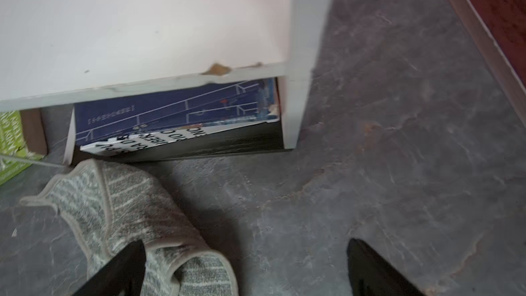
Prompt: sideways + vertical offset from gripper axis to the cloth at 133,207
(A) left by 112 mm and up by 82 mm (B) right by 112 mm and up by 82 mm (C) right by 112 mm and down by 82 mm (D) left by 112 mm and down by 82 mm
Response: D

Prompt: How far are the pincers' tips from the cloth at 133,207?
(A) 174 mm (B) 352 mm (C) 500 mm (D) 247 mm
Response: A

